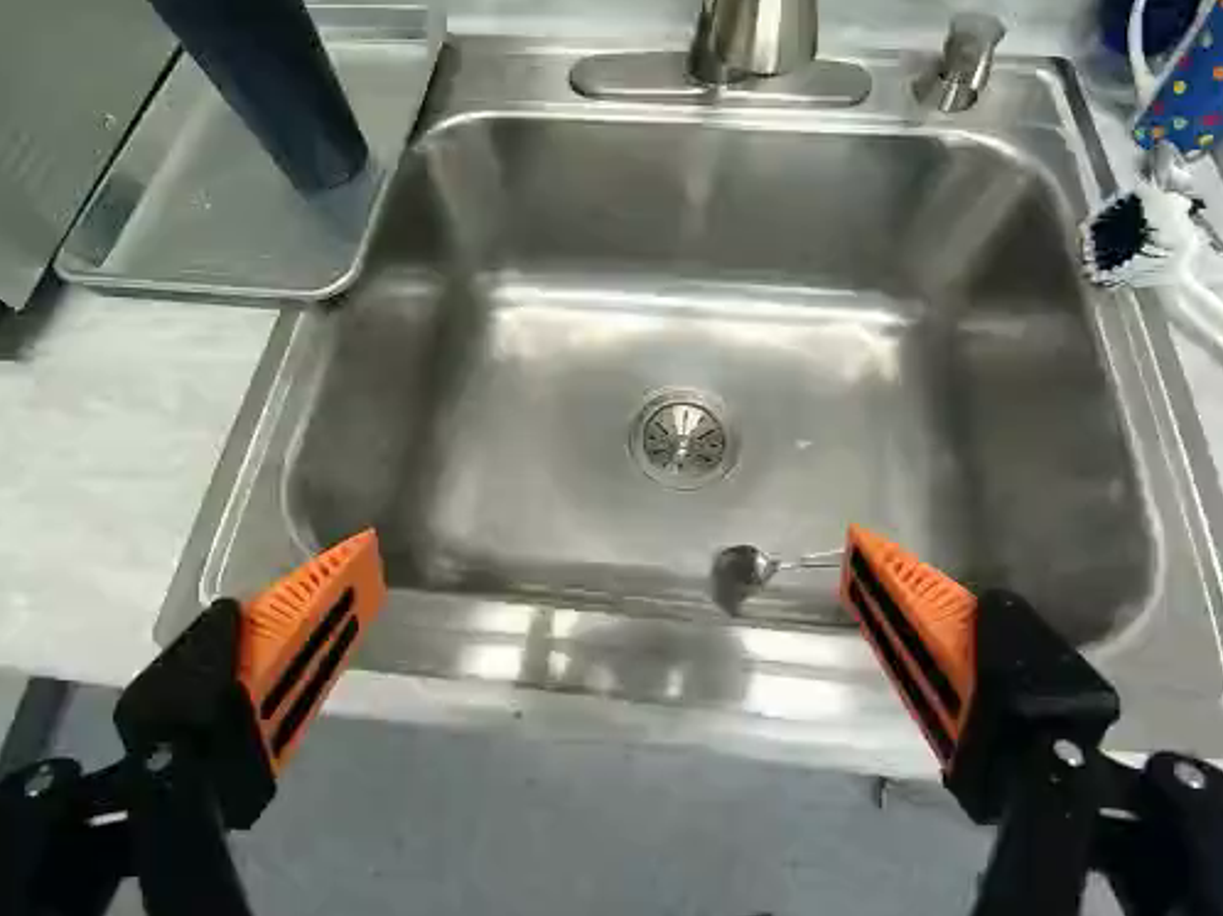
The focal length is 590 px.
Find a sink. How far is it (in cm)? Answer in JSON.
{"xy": [539, 389], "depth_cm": 63.4}
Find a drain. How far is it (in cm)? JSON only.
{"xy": [683, 435], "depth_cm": 61.6}
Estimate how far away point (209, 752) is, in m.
0.11
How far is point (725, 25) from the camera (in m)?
0.28
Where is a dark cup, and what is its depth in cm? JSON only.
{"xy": [259, 65], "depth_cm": 37.9}
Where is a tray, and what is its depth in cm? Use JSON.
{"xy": [195, 202], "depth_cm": 47.8}
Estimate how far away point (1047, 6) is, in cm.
50.3
